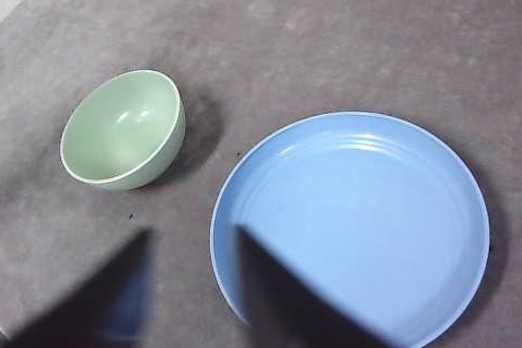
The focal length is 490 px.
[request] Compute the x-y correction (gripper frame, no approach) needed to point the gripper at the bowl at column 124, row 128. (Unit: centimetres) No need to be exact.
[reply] Left by 7 centimetres, then down by 13 centimetres
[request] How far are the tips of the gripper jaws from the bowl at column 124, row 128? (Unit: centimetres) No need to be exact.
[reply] About 44 centimetres
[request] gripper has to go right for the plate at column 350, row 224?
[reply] Yes
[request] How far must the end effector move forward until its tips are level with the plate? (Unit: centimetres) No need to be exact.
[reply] About 22 centimetres
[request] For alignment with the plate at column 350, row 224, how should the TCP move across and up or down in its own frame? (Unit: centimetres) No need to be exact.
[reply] Right by 12 centimetres, then down by 14 centimetres
